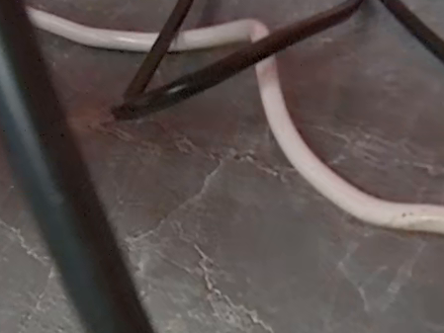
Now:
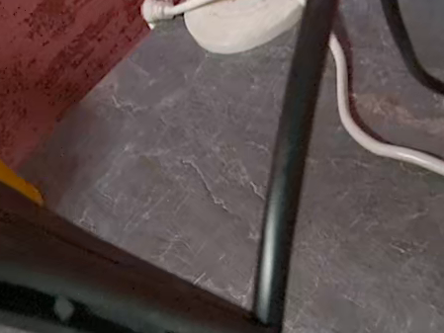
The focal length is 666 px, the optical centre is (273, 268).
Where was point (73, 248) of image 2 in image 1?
moved
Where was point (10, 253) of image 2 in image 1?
moved
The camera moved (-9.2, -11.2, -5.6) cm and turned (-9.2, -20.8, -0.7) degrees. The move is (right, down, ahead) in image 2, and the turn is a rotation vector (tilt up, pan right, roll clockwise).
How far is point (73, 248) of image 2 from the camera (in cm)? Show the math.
Same point in image 1: it moved, so can't triangulate
Depth by eye ≈ 9.9 cm
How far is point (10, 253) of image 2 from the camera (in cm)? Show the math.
Same point in image 1: it moved, so can't triangulate
Depth by eye ≈ 8.9 cm
